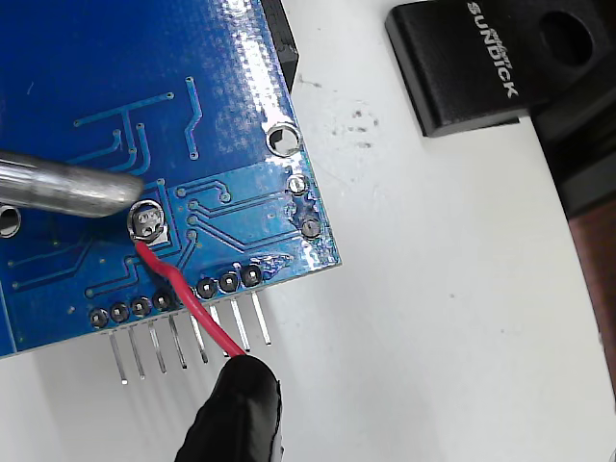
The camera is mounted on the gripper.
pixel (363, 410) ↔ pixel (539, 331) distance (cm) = 7
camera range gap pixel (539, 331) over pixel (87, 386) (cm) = 3
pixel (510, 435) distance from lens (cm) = 23
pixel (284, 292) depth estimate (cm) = 22
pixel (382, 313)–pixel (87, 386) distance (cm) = 11
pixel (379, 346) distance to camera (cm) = 23
